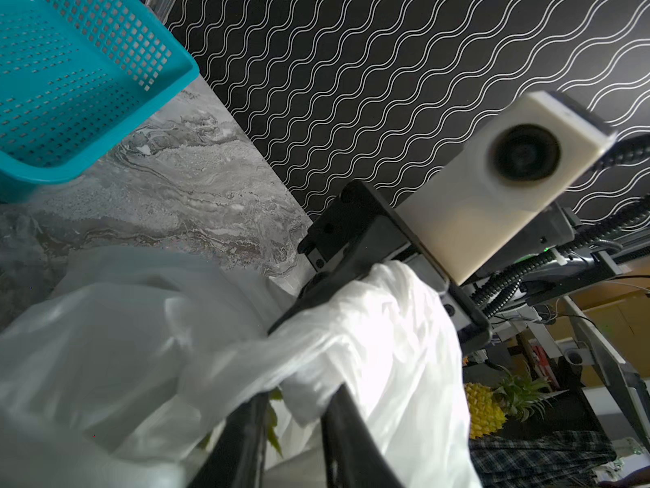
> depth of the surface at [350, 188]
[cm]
16.6
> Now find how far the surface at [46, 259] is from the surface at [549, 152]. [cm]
38.9
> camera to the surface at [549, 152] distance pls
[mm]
106
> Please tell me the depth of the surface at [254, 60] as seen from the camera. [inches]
24.3
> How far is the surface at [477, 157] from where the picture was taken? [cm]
12.1
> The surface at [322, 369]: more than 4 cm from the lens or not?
yes
